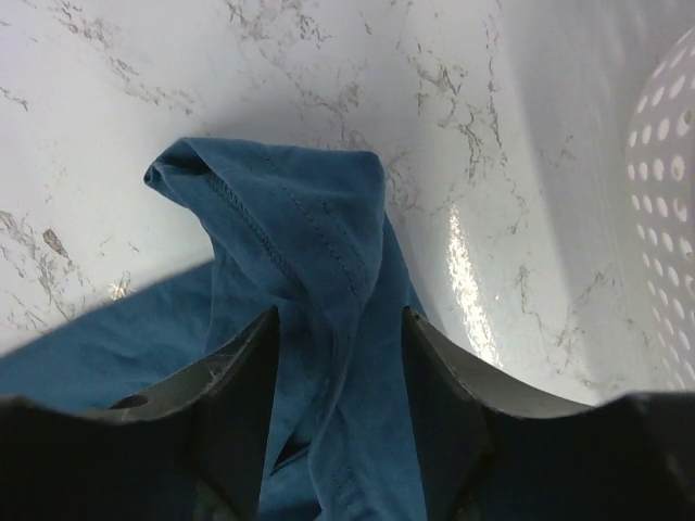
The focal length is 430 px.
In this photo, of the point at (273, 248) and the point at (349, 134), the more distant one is the point at (349, 134).
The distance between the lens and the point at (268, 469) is 195 mm.
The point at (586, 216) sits 171 mm from the camera.
